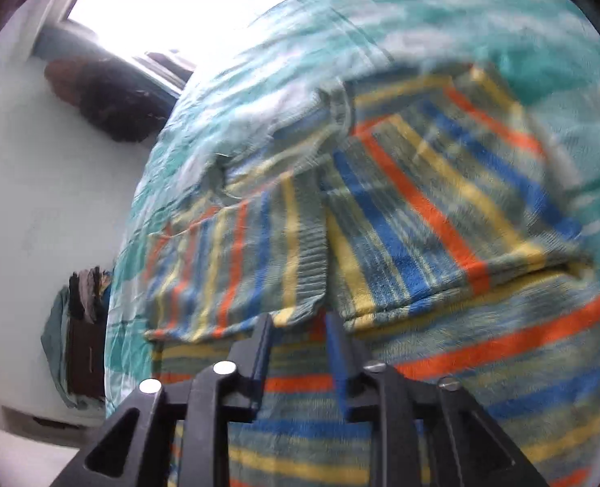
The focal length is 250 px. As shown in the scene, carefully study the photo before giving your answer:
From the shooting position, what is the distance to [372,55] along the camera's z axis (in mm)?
215

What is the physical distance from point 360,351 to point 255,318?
9.1 centimetres

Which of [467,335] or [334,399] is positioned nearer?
[467,335]

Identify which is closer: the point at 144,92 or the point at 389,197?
the point at 389,197

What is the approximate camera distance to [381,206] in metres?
0.142

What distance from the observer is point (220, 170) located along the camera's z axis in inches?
10.88

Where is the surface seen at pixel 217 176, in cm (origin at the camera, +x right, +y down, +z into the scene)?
(-9.6, -7.9, 27.6)

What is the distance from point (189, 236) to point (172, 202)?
0.421 feet

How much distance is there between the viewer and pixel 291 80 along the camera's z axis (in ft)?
0.939

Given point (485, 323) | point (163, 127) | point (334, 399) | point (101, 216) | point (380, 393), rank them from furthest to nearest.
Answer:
point (163, 127) → point (101, 216) → point (334, 399) → point (485, 323) → point (380, 393)

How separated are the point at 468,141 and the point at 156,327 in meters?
0.321

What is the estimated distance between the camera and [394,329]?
0.358ft

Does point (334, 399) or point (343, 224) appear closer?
point (334, 399)

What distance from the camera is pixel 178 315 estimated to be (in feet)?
0.698

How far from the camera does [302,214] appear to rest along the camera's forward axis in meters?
0.173

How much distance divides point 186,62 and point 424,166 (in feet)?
10.432

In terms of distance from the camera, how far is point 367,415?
6.1cm

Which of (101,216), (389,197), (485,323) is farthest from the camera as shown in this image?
(101,216)

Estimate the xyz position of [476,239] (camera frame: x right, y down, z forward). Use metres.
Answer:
(0.087, -0.003, 0.101)

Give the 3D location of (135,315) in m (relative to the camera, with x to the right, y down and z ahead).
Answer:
(-0.241, 0.102, 0.298)

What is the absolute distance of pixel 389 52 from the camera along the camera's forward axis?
0.201m

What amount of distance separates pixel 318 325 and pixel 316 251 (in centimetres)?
4.5

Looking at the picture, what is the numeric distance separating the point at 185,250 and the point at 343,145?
0.623 ft
